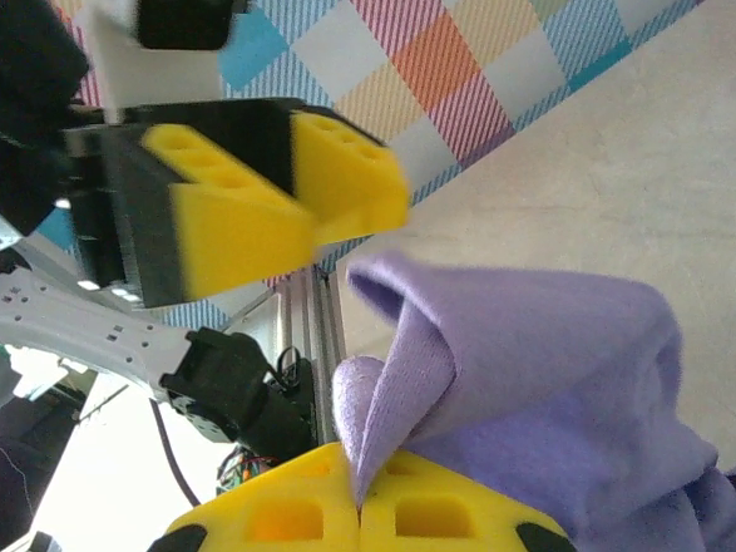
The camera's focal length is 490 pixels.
1. How far does point [208, 429] lie from the point of view of this shot? Roughly is fine.
43 cm
2. What's the camera depth reading for point [168, 299]? Roughly is fine.
15 cm
3. dist point [208, 429] to point [532, 384]? Roughly is fine.
39 cm
